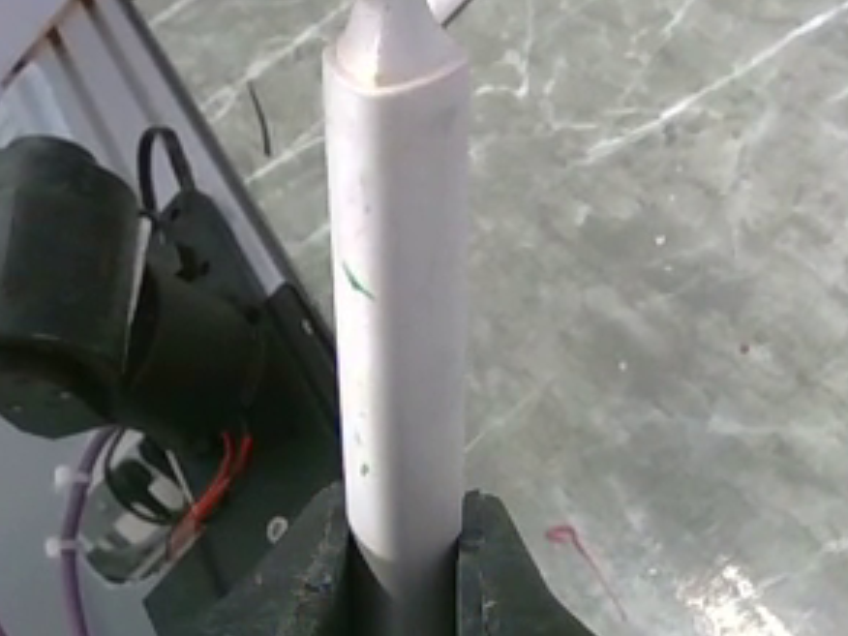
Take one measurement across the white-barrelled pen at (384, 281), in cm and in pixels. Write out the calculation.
Real size ~ 1.2 cm
Endpoints: (335, 281), (466, 281)
Size in pixels = 466 - 335 = 131 px
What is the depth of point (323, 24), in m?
0.52
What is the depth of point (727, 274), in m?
0.36
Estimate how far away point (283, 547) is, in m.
0.12
